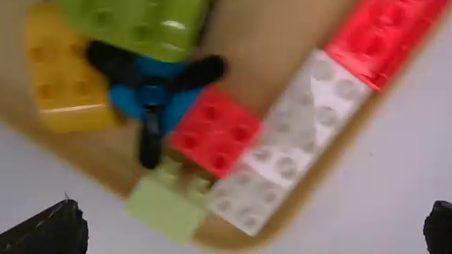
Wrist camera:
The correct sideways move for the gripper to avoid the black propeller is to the right.
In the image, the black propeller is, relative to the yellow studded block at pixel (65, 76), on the right.
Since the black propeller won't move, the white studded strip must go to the left in the image to meet it.
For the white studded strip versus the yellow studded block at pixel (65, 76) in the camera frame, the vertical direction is down.
